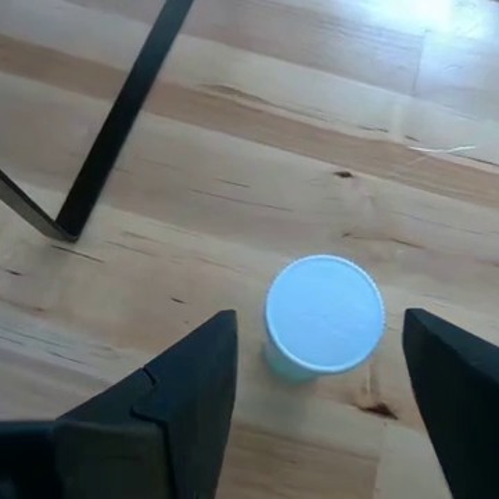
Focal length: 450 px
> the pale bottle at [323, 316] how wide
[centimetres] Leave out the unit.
2.6
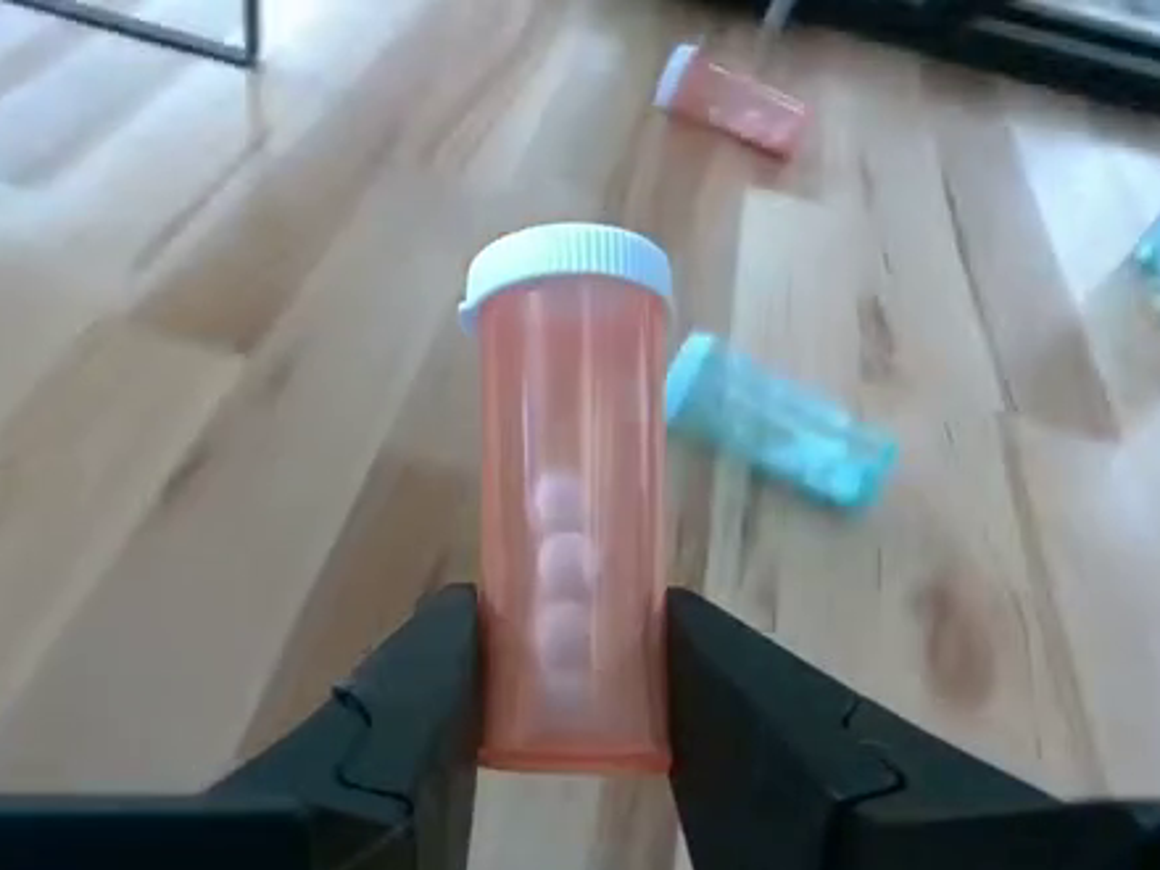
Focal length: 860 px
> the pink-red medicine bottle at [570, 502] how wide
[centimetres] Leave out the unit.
2.2
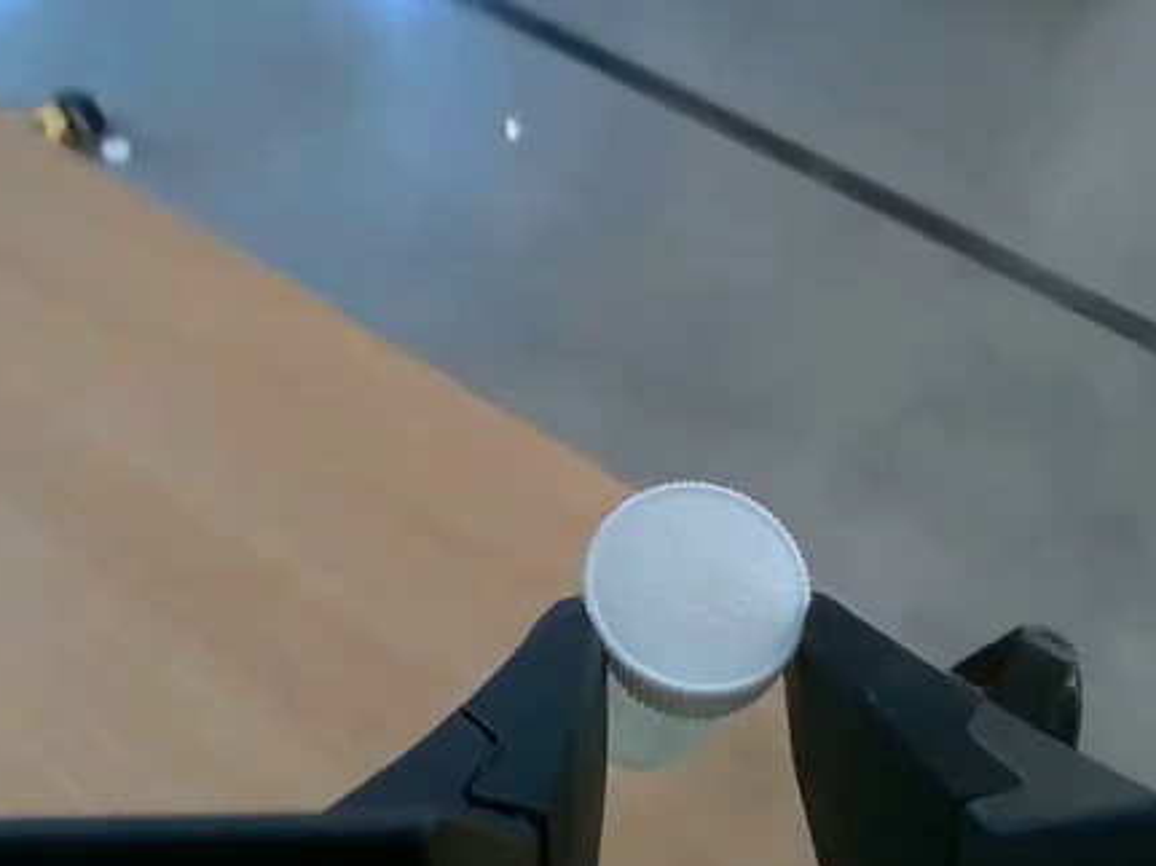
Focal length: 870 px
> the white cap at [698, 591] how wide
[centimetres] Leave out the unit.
2.5
